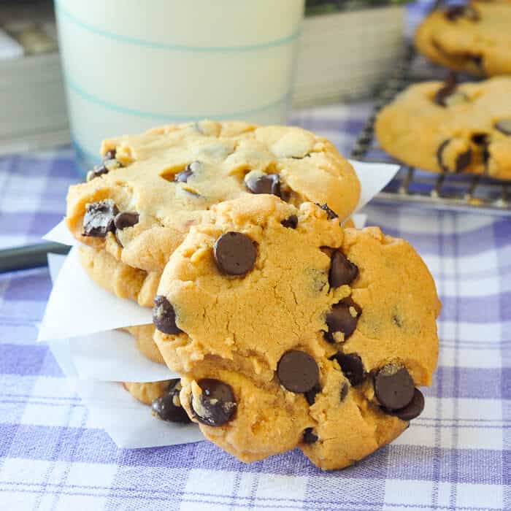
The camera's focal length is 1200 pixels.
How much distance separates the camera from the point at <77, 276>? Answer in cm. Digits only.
32.9

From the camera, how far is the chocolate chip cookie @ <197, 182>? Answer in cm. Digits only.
32.4

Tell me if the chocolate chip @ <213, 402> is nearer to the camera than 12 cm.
no

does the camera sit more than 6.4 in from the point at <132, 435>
yes

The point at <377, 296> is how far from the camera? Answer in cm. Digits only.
30.0

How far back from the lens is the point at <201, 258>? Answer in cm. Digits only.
29.0

